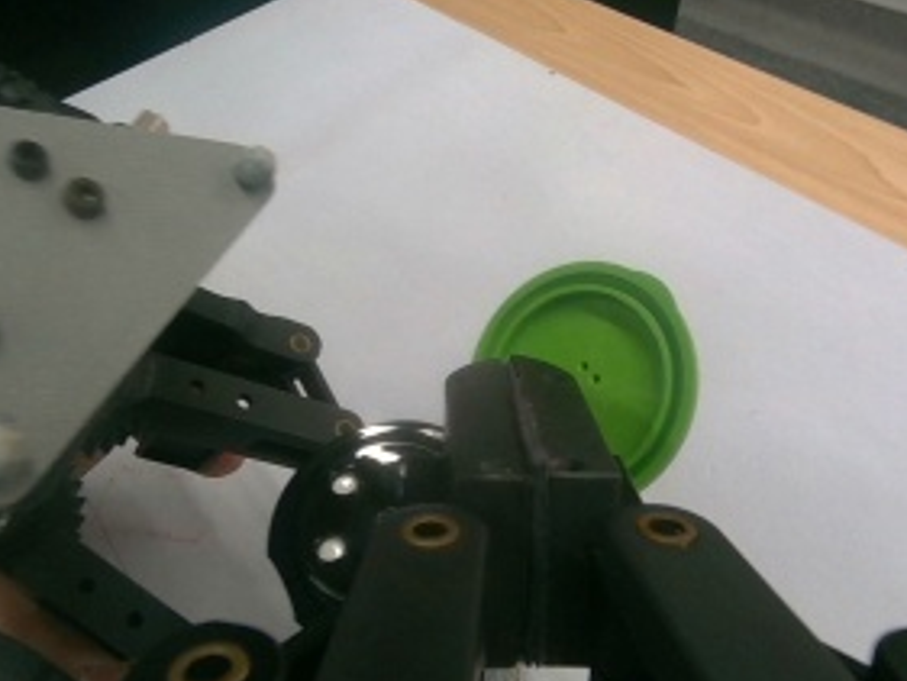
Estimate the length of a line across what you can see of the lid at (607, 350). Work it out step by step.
Physical size ≈ 3.5 cm
Edges: (527, 284), (689, 417)
Size in the image = √((689 − 527)² + (417 − 284)²) = 210 px
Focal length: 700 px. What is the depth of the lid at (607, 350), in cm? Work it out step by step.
Distance from the camera = focal length × physical size ÷ size in the image = 700 × 3.5 ÷ 210 = 11.7 cm
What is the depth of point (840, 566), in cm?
20.2
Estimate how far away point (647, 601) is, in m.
0.074
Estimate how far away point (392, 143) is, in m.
0.343
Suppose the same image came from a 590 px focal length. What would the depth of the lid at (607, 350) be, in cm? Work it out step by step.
Distance from the camera = focal length × physical size ÷ size in the image = 590 × 3.5 ÷ 210 = 9.8 cm
